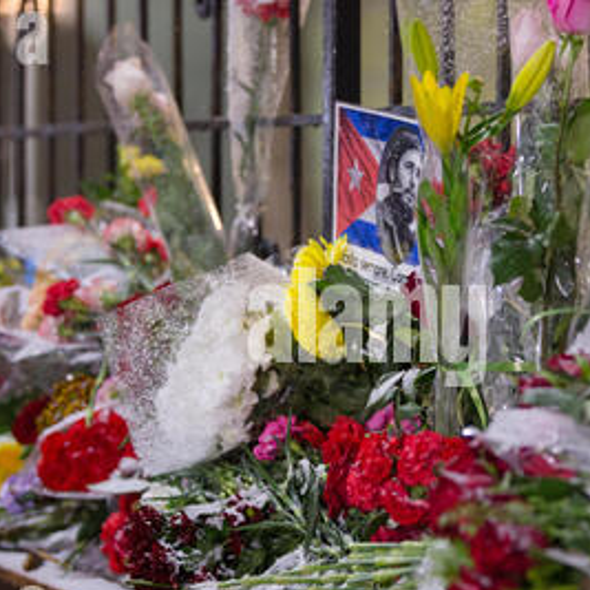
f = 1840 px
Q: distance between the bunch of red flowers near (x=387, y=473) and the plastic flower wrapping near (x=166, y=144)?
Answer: ~1.02 meters
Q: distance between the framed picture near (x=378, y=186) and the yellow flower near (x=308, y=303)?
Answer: ~0.23 meters
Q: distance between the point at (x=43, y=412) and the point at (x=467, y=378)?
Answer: ~1.02 meters
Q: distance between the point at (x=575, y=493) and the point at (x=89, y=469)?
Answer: ~1.01 meters
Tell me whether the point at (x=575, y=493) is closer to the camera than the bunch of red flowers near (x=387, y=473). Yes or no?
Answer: Yes.
